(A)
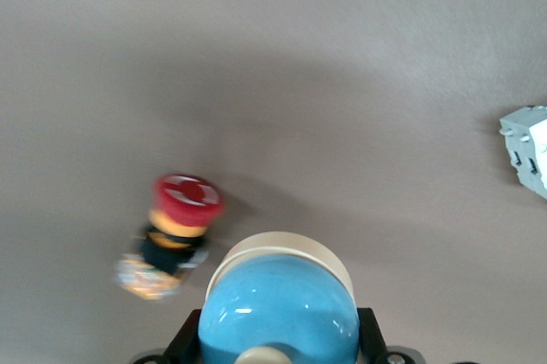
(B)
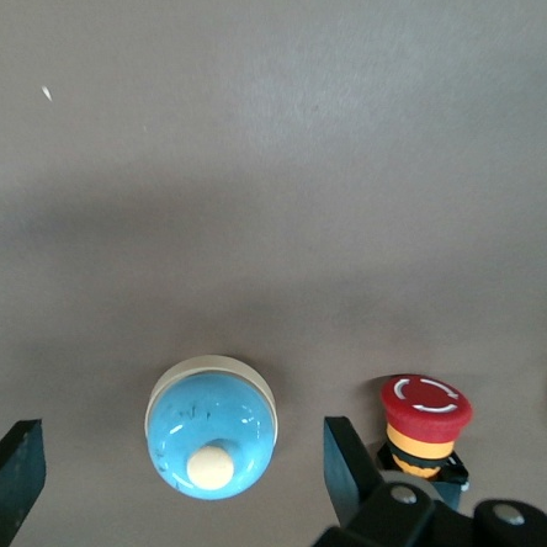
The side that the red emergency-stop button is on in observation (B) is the right.
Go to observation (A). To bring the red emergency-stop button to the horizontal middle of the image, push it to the right.
